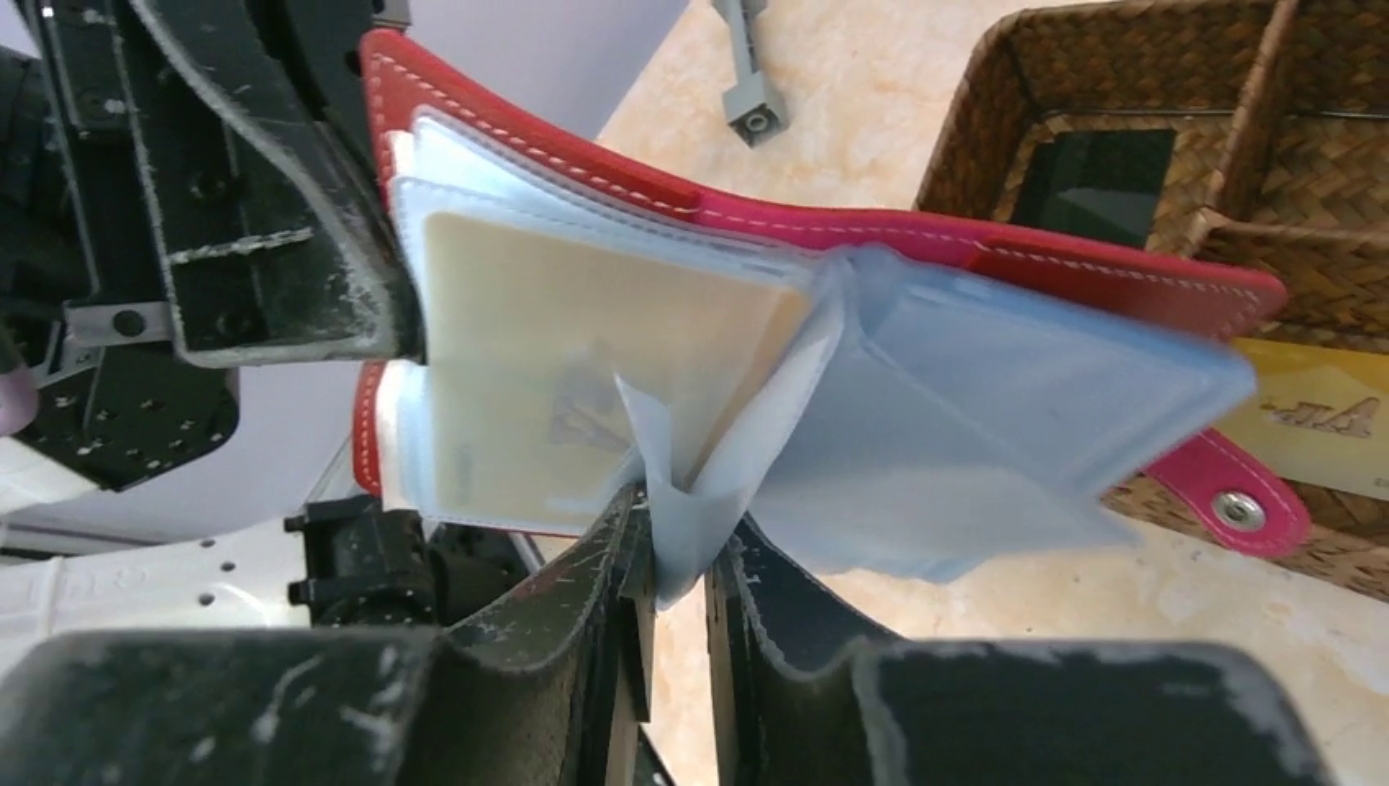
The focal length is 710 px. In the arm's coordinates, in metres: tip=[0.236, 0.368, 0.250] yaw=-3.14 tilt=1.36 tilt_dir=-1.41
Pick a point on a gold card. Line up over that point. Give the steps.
Gold card: at (1309, 426)
Spot straight below the gripper: (675, 495)
Offset right in the picture ≈ 0.134 m
Offset up in the picture ≈ 0.061 m
Picture right, in the arm's axes = (cos(yaw), sin(yaw)) = (cos(-3.14), sin(-3.14)) = (-1.000, -0.002)
Picture up, in the arm's axes = (-sin(yaw), cos(yaw)) = (0.002, -1.000)
Move = offset right × picture right + offset up × picture up = 0.134 × (-1.000, -0.002) + 0.061 × (0.002, -1.000) = (-0.134, -0.061) m
Target = tip + move = (0.236, 0.368) + (-0.134, -0.061) = (0.102, 0.307) m
Distance to move = √((-0.134)² + (-0.061)²) = 0.147 m
Already lined up (within 0.02 m)? 0.147 ≥ 0.02, so no
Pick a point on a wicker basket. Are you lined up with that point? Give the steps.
Wicker basket: at (1257, 74)
Spot straight below the gripper: (675, 495)
Offset right in the picture ≈ 0.145 m
Offset up in the picture ≈ 0.163 m
Picture right, in the arm's axes = (cos(yaw), sin(yaw)) = (cos(-3.14), sin(-3.14)) = (-1.000, -0.002)
Picture up, in the arm's axes = (-sin(yaw), cos(yaw)) = (0.002, -1.000)
Move = offset right × picture right + offset up × picture up = 0.145 × (-1.000, -0.002) + 0.163 × (0.002, -1.000) = (-0.145, -0.163) m
Target = tip + move = (0.236, 0.368) + (-0.145, -0.163) = (0.091, 0.205) m
Distance to move = √((-0.145)² + (-0.163)²) = 0.218 m
Lined up (within 0.02 m)? 0.218 ≥ 0.02, so no
